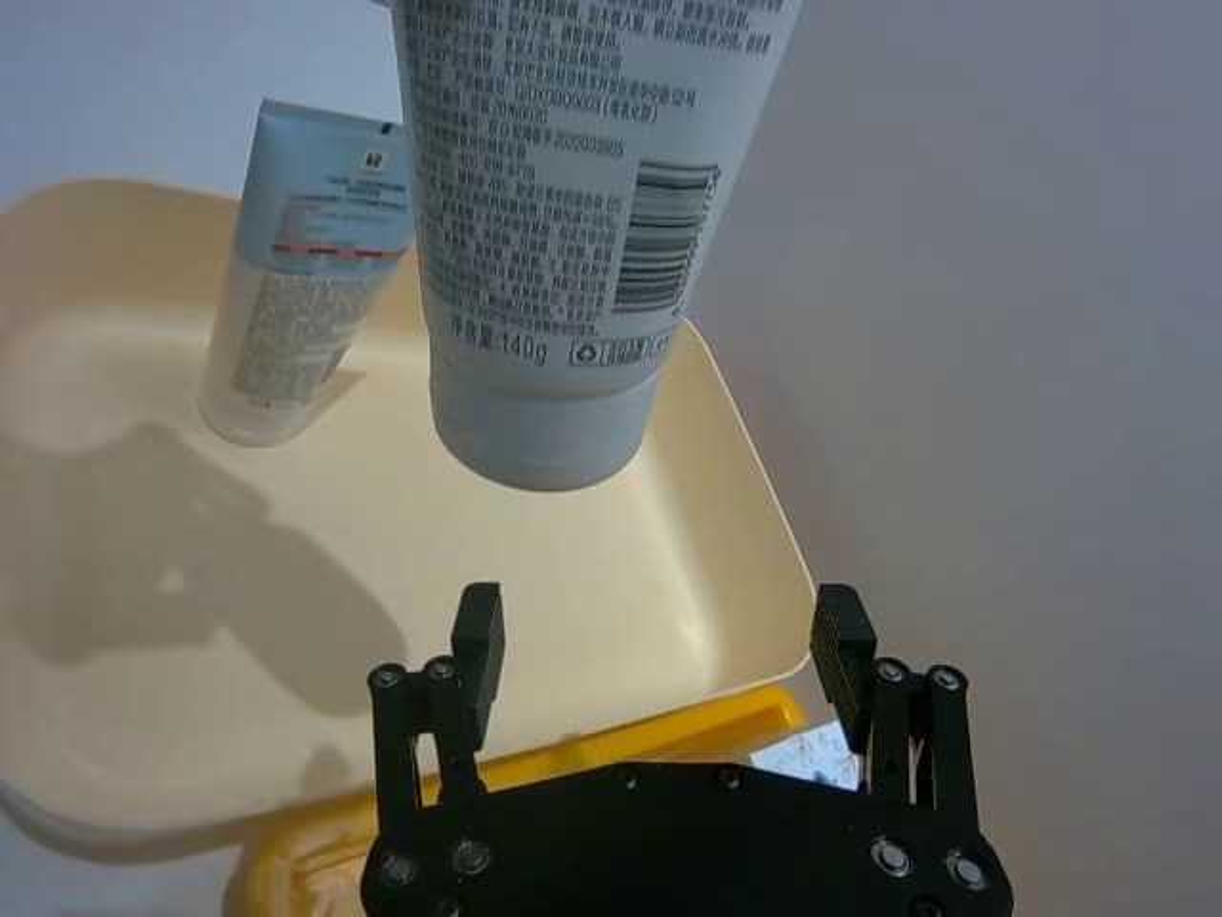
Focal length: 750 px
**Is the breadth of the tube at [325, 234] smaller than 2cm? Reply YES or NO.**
NO

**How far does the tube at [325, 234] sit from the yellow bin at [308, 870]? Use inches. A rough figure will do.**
8in or so.

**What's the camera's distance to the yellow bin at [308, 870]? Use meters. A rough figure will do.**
It's 0.21m away.

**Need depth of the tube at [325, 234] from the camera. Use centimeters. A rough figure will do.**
Approximately 26cm.

